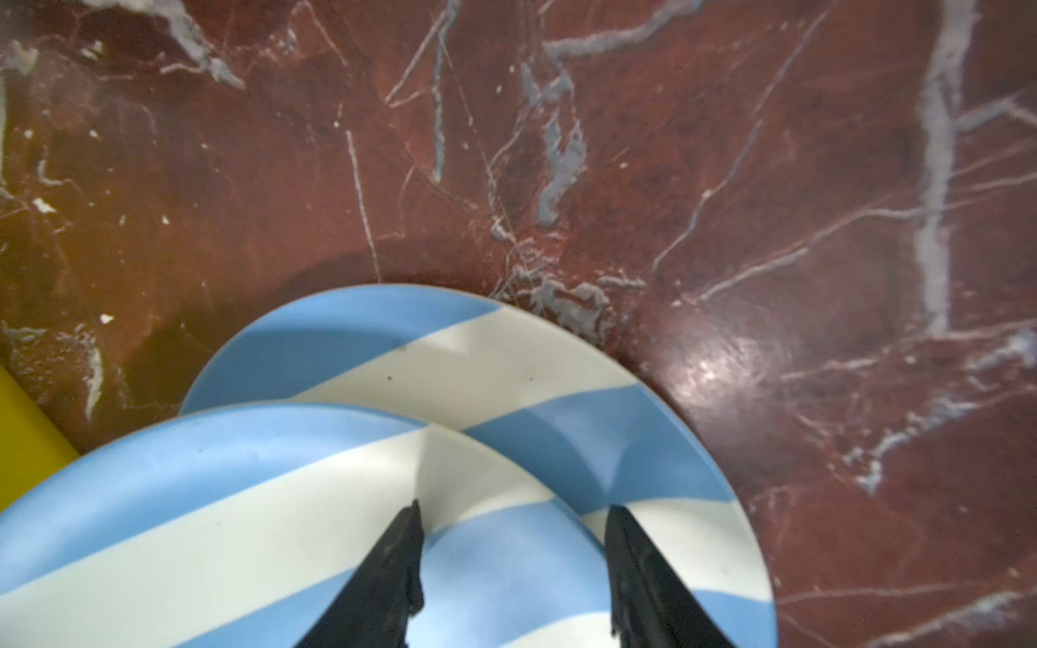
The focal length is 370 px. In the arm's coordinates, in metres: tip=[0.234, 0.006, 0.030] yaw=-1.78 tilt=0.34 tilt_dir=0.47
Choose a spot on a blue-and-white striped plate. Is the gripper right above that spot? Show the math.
Blue-and-white striped plate: at (430, 354)
Where the gripper would land: (505, 524)
Gap right in the image ≈ -0.024 m
Gap up in the image ≈ 0.039 m
Image right, in the arm's axes = (cos(yaw), sin(yaw)) = (cos(-1.78), sin(-1.78)) = (-0.208, -0.978)
Image up, in the arm's axes = (-sin(yaw), cos(yaw)) = (0.978, -0.208)
Move = gap right × image right + gap up × image up = -0.024 × (-0.208, -0.978) + 0.039 × (0.978, -0.208) = (0.043, 0.015) m
New position = tip + move = (0.234, 0.006) + (0.043, 0.015) = (0.277, 0.021) m
Length of the move = √(0.043² + 0.015²) = 0.046 m
Lined up (within 0.02 m)? 0.046 ≥ 0.02, so no
